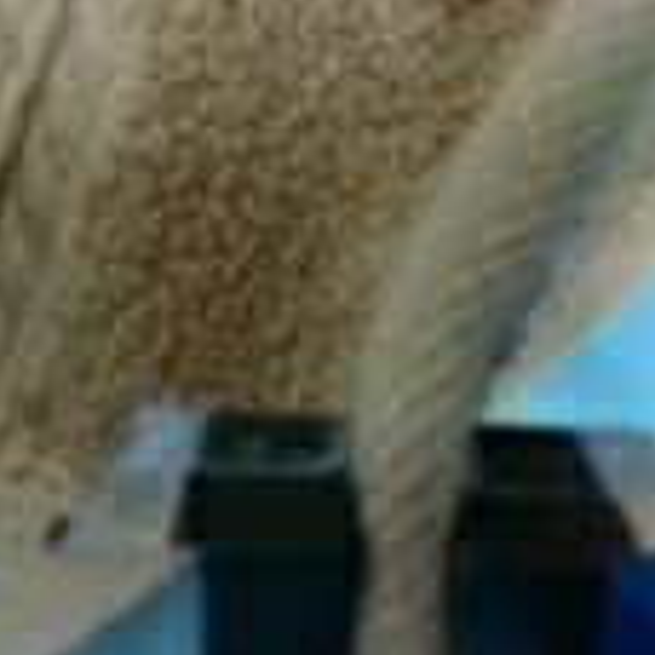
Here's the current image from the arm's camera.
For the spot at (25, 428) versus the spot at (525, 416), closer to the camera is the spot at (25, 428).
From the look of it, the spot at (221, 387) is 137 mm from the camera.
From the viewpoint of this photo, the spot at (226, 175) is 129 mm away.
